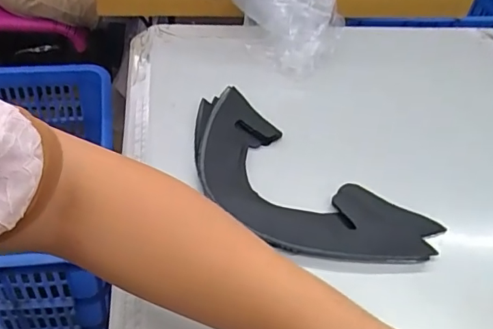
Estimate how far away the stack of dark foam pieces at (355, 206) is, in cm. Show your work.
Edges: (201, 100), (435, 255)
Physical span ≈ 27.3 cm
Span in the image = sqrt((435 - 201)^2 + (255 - 100)^2) = 281 px
Focal length ≈ 490 px
Depth = focal length * physical span / span in the image = 490 * 27.3 / 281 = 47.6 cm
